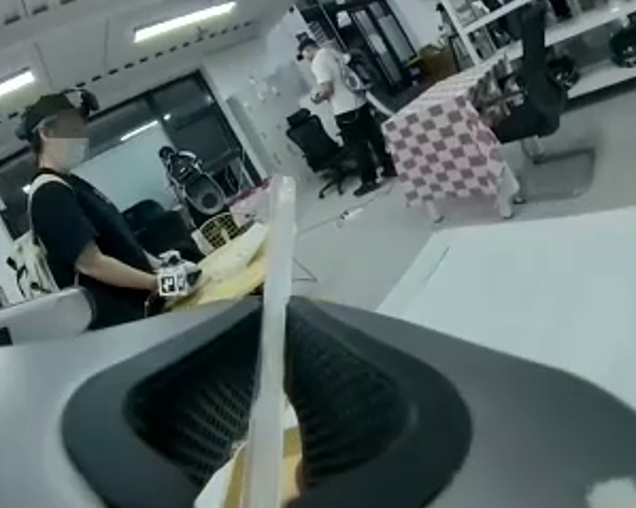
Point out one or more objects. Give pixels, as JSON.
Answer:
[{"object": "thin sheet", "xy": [266, 317]}]

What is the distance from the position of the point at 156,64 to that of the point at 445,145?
4.236 metres

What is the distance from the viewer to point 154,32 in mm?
2337

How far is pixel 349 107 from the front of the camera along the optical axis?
300.0 cm

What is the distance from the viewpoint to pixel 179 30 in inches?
127.12

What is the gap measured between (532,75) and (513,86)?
0.559 metres

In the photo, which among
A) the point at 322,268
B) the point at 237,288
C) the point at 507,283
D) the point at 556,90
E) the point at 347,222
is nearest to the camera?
the point at 507,283

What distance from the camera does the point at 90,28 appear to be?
2105 millimetres

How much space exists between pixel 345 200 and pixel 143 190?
2.918 meters

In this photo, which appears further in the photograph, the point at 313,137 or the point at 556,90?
the point at 313,137

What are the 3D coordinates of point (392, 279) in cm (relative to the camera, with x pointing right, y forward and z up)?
(45.0, 201.3, -16.4)

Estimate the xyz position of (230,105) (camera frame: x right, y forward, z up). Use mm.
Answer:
(-1280, 4204, 2137)

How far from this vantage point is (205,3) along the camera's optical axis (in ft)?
9.374

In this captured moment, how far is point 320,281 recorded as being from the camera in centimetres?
241.1

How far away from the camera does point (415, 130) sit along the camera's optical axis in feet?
5.810

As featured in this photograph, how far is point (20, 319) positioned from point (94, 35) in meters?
3.703

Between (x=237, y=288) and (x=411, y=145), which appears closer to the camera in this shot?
(x=237, y=288)

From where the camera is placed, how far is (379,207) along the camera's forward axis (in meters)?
2.965
